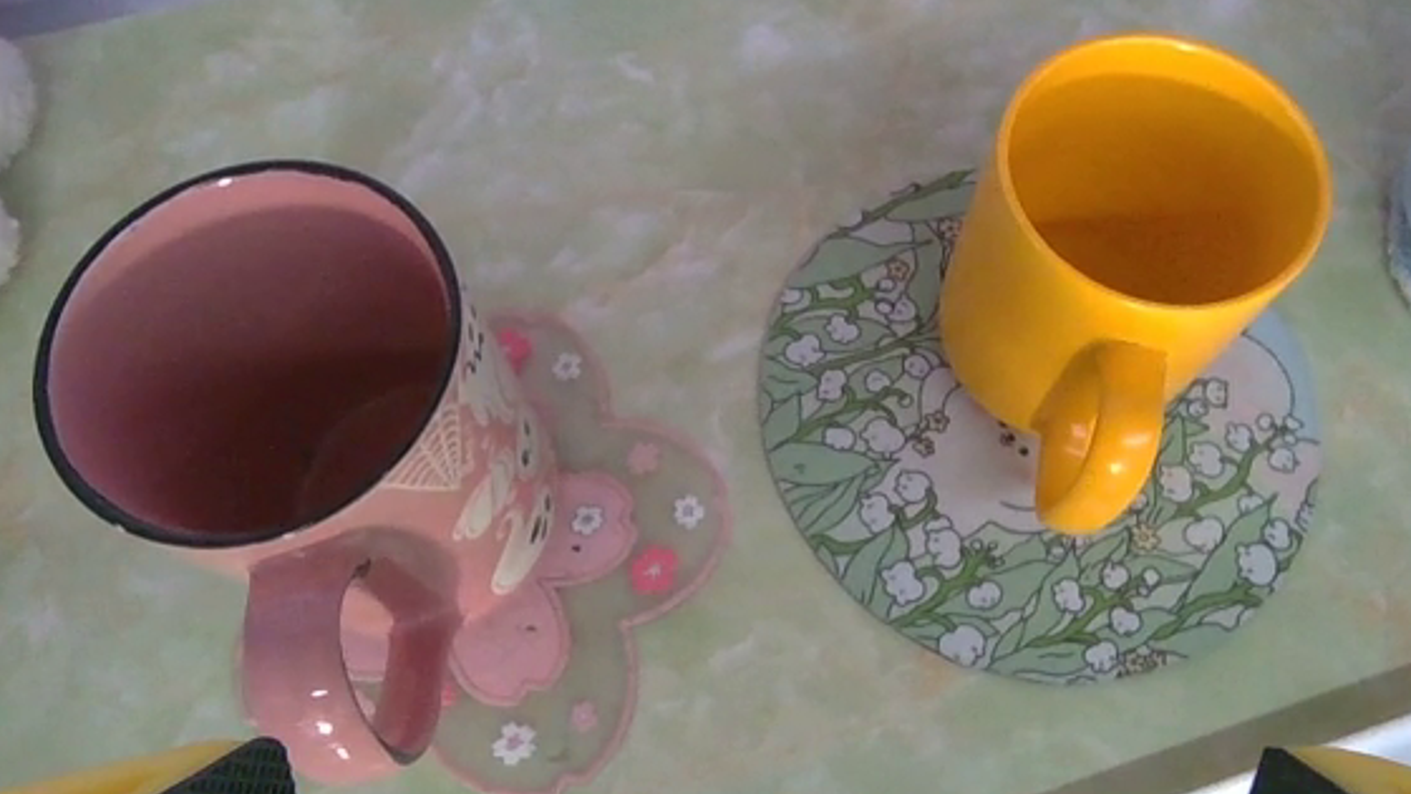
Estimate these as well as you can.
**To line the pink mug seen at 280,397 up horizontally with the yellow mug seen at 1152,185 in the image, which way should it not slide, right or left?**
left

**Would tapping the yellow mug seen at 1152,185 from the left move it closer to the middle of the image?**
no

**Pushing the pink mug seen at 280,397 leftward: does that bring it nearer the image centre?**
no

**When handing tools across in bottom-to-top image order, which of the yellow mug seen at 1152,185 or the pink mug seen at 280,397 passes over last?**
the yellow mug

